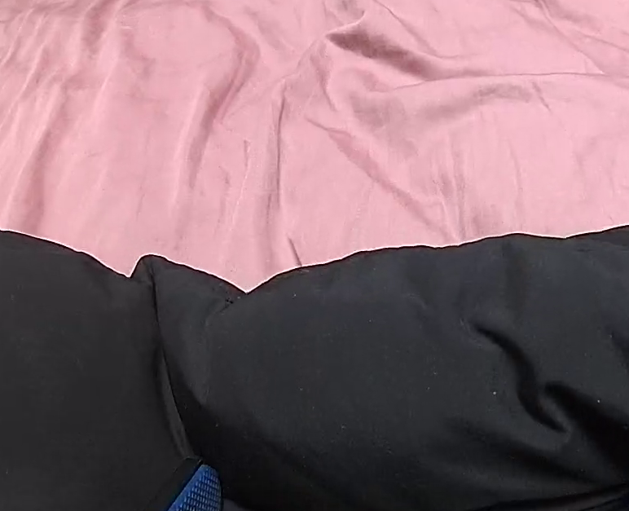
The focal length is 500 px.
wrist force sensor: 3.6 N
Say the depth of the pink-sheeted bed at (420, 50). 21.6 cm
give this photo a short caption puffy black fabric on pink sheet
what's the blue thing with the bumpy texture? it looks like the tip of the gripper's finger.
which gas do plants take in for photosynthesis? carbon dioxide
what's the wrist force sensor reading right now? it's reading 3.6 N.
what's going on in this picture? a puffy black padded item lies across a wrinkled pink sheet, with a bit of a blue textured gripper tip poking in at the bottom.
